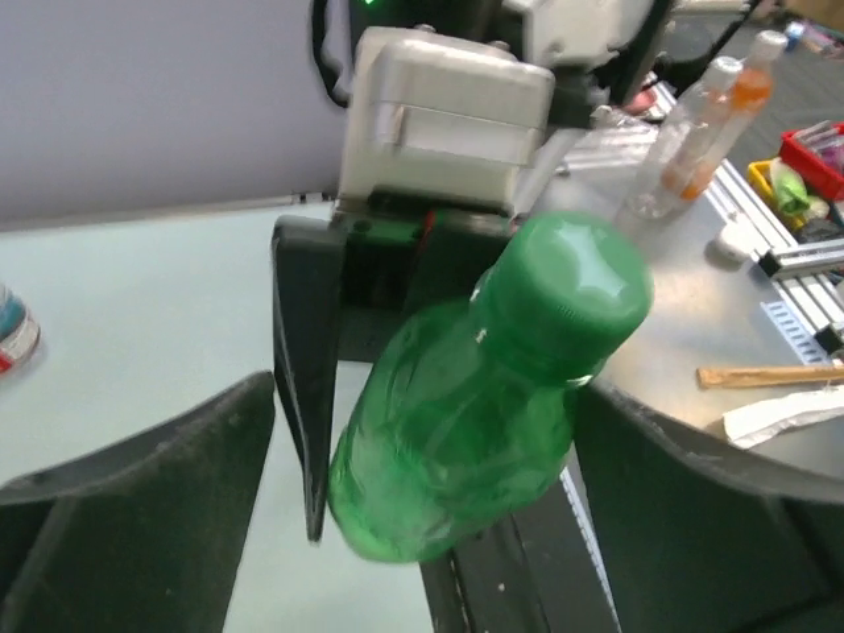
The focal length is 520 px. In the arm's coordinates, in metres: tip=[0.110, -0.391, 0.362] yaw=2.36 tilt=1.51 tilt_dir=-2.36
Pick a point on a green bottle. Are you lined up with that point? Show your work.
Green bottle: at (455, 438)
Going straight down, the gripper lands at: (419, 381)
Gap right in the image ≈ 0.006 m
Gap up in the image ≈ -0.026 m
Image right, in the arm's axes = (cos(yaw), sin(yaw)) = (cos(2.36), sin(2.36)) = (-0.710, 0.704)
Image up, in the arm's axes = (-sin(yaw), cos(yaw)) = (-0.704, -0.710)
Move = gap right × image right + gap up × image up = 0.006 × (-0.710, 0.704) + (-0.026) × (-0.704, -0.710) = (0.014, 0.023) m
Target = tip + move = (0.110, -0.391) + (0.014, 0.023) = (0.124, -0.368) m
Length of the move = √(0.014² + 0.023²) = 0.027 m
Lined up (within 0.02 m)? 0.027 ≥ 0.02, so no
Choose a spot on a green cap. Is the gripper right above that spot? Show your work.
Green cap: at (567, 290)
Going straight down, the gripper lands at: (419, 381)
Gap right in the image ≈ 0.022 m
Gap up in the image ≈ -0.016 m, after correcting for the viewing angle (in raw pixels, the point is above the landing spot)
Image right, in the arm's axes = (cos(yaw), sin(yaw)) = (cos(2.36), sin(2.36)) = (-0.710, 0.704)
Image up, in the arm's axes = (-sin(yaw), cos(yaw)) = (-0.704, -0.710)
Move = gap right × image right + gap up × image up = 0.022 × (-0.710, 0.704) + (-0.016) × (-0.704, -0.710) = (-0.004, 0.027) m
Target = tip + move = (0.110, -0.391) + (-0.004, 0.027) = (0.106, -0.364) m
Length of the move = √((-0.004)² + 0.027²) = 0.027 m
Lined up (within 0.02 m)? 0.027 ≥ 0.02, so no
